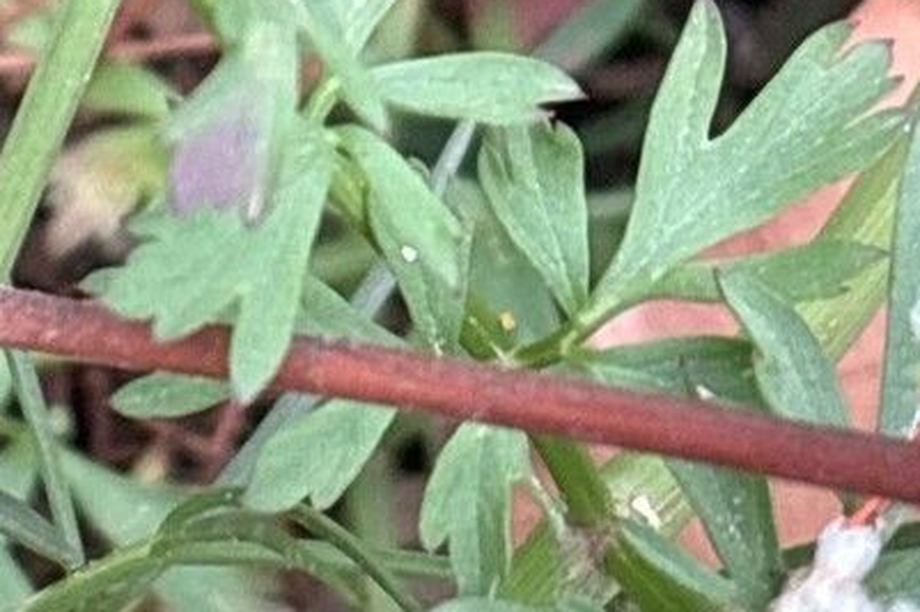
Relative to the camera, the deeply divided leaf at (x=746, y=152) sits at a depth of 0.18 meters.
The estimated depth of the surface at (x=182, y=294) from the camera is 0.16 meters.
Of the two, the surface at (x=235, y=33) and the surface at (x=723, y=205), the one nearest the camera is the surface at (x=235, y=33).
